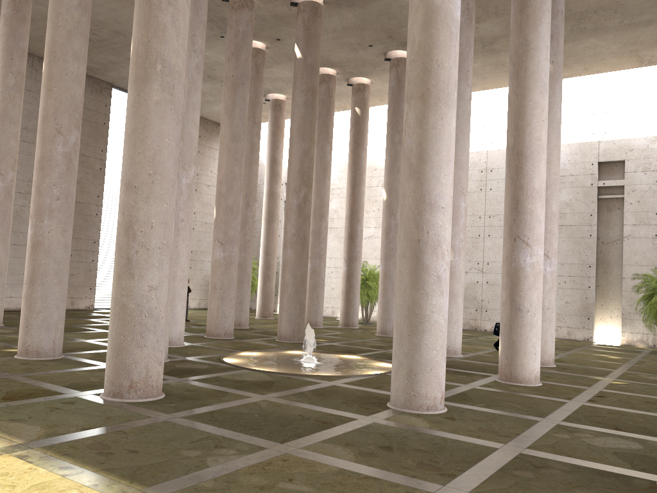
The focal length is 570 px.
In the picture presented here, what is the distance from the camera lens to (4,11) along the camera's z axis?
16.9 m

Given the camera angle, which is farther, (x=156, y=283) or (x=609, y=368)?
(x=609, y=368)

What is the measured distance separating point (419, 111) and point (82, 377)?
6.87 meters

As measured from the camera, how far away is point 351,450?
239 inches

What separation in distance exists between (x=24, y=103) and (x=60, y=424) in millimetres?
20688

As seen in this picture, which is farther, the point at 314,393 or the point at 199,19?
the point at 199,19

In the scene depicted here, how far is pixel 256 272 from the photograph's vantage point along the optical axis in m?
31.3

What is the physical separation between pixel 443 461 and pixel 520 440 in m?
1.52

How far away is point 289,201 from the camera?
1697cm

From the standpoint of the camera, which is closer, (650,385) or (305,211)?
(650,385)

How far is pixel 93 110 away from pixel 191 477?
2424cm

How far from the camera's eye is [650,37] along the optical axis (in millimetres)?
18894

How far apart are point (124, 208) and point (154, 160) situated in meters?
0.81

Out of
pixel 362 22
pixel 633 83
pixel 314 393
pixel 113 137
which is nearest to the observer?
pixel 314 393

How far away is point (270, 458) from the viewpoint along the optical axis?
565 cm

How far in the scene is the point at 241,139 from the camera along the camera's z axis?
56.0ft

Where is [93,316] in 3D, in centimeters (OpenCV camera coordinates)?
(-916, 272, 2224)

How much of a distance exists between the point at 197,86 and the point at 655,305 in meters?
16.6

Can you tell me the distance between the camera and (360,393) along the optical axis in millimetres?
9304

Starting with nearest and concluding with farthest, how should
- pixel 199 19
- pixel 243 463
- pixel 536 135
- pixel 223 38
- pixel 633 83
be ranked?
1. pixel 243 463
2. pixel 536 135
3. pixel 199 19
4. pixel 223 38
5. pixel 633 83

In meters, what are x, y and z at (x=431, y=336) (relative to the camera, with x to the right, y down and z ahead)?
(1.48, 1.30, 8.20)

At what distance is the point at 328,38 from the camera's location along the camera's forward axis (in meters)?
20.3

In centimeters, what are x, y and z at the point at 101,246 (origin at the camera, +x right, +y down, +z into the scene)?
(-1052, -1, 2640)
